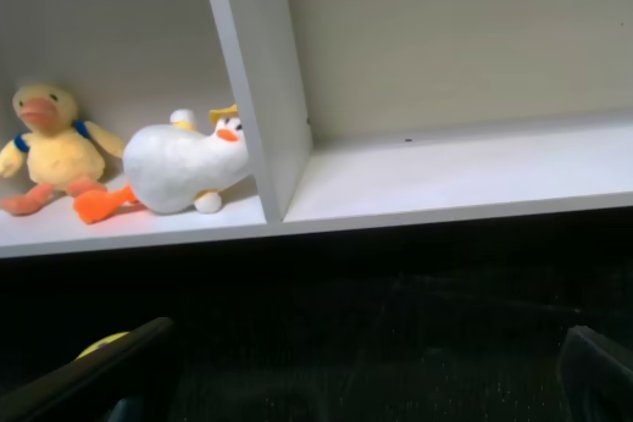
**Looking at this frame, should the TCP go left to align with the yellow duck seen at (50, 129)? Write 1 for yes and 0 for no.**
1

**if the hand moves 200 millimeters straight ahead, does it still fall short of the yellow duck seen at (50, 129)
Write 1 for yes and 0 for no.**
1

**How far should you strafe to line up with the white duck seen at (179, 166)? (in mm) Leave out the unit. Count right as positive.**
-157

**fingertips to the white duck seen at (179, 166), forward component along the gripper's pointing direction only? (in mm) Leave out the unit.**
219

